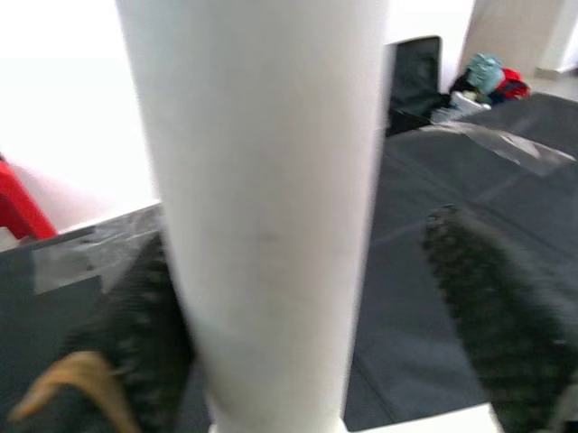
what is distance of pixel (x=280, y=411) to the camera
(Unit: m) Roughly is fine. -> 0.07
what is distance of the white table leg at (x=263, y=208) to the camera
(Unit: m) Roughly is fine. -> 0.05
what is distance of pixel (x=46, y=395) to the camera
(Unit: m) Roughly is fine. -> 0.05
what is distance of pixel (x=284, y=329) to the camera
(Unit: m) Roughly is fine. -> 0.06
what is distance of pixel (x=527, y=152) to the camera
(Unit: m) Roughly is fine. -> 0.42
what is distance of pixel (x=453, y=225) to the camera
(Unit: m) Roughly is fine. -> 0.08
